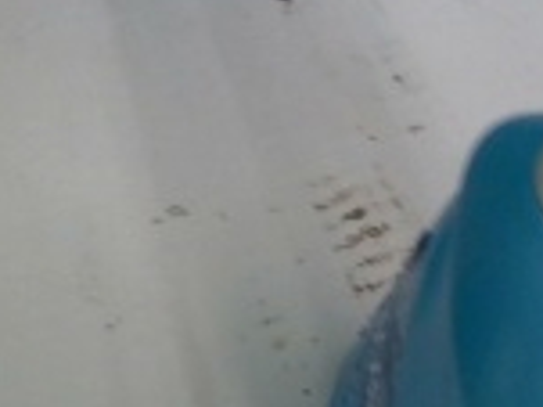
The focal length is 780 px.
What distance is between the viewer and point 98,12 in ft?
1.321

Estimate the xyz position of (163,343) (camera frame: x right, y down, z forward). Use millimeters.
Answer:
(-44, 57, 314)

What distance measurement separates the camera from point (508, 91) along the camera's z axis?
1.337 feet

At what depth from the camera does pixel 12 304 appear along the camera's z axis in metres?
0.315

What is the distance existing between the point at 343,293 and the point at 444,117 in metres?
0.114

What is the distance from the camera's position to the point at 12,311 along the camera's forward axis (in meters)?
0.313

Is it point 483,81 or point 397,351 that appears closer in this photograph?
point 397,351

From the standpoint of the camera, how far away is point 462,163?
38.0 centimetres

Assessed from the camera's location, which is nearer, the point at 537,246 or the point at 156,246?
the point at 537,246

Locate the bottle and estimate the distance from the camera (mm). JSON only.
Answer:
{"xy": [516, 340], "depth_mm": 156}

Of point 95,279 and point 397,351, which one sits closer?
point 397,351

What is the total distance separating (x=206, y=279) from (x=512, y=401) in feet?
0.623

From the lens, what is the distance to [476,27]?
0.430 metres

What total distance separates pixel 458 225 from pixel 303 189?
0.190 m

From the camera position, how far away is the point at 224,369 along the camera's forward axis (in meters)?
0.312

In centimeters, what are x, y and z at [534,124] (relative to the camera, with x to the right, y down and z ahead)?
(5.8, -1.7, 17.6)

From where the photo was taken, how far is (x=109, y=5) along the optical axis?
0.407 meters

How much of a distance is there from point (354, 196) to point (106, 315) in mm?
125
